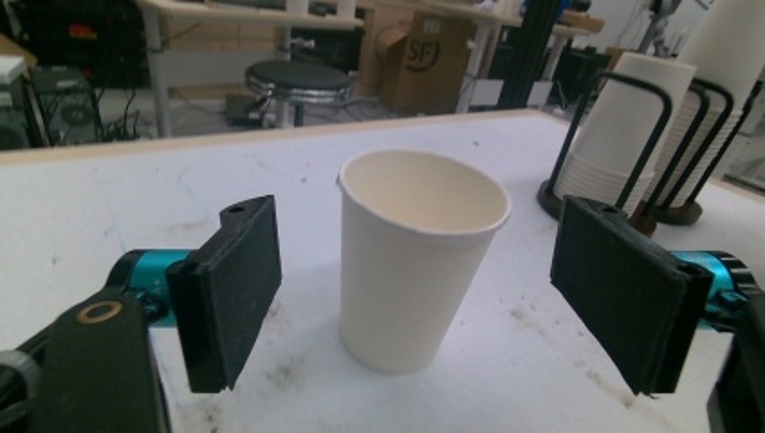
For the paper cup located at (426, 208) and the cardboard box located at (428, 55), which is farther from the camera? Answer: cardboard box
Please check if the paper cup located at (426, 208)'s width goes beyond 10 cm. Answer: no
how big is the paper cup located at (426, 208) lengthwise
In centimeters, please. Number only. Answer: 10.5
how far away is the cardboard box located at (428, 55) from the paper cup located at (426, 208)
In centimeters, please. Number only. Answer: 262.7
